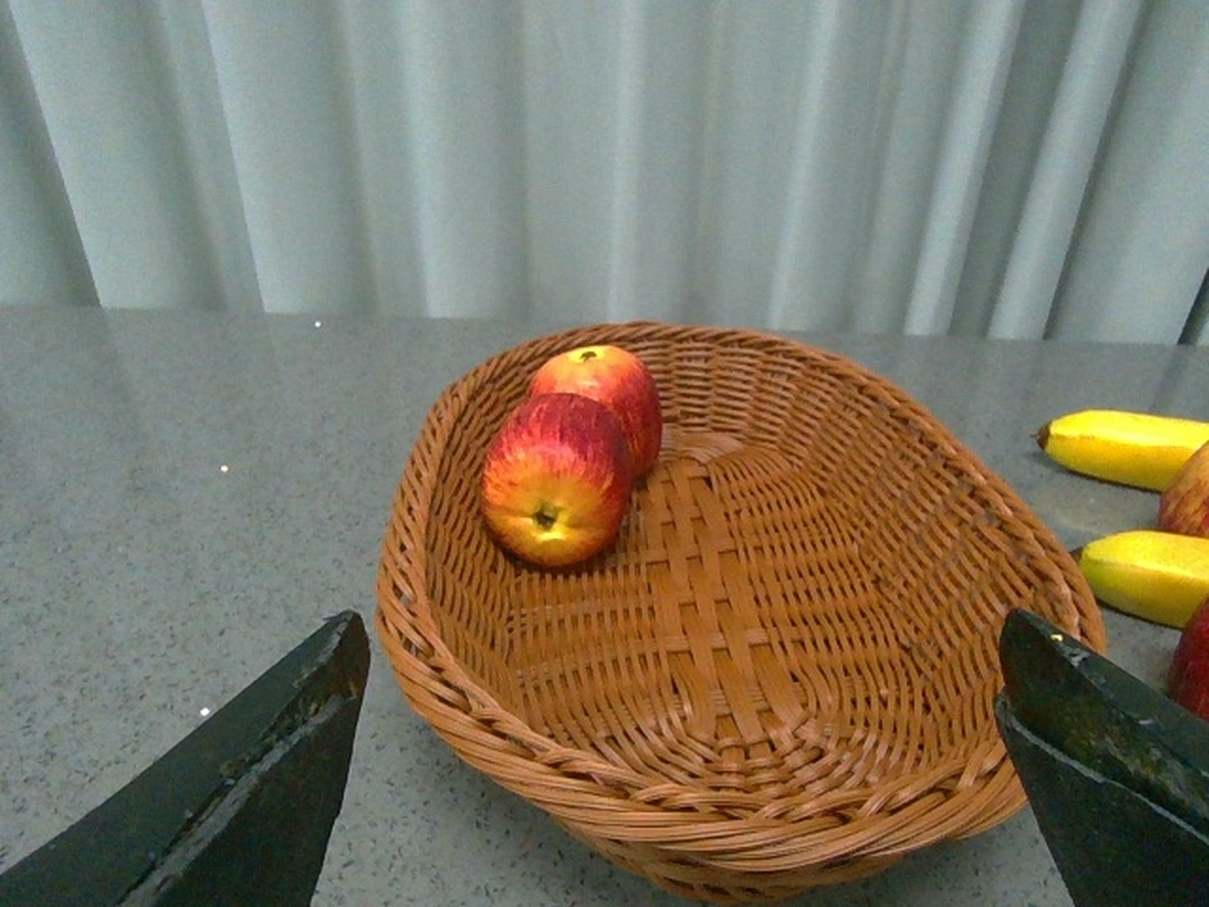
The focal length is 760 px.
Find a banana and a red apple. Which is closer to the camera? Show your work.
Banana: at (1130, 448), depth ≈ 42.0 cm
Red apple: at (556, 471), depth ≈ 30.2 cm
Depths: 30.2 < 42.0
Answer: red apple
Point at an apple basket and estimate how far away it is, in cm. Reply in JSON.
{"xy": [741, 700], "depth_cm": 26.8}
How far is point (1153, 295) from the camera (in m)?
0.631
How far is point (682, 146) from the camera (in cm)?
60.3
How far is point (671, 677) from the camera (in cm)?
27.7
